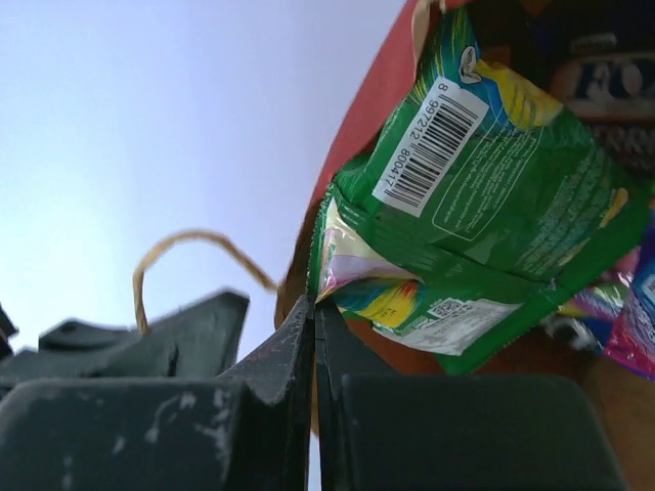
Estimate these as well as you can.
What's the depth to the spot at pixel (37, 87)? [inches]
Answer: 24.4 inches
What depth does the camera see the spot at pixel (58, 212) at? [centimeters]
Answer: 67.8 centimeters
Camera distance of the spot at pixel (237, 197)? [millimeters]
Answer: 648 millimeters
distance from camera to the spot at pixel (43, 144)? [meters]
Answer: 0.645 meters
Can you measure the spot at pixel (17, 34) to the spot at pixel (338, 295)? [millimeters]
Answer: 740 millimeters
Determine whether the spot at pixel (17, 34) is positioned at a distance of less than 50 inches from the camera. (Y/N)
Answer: Y
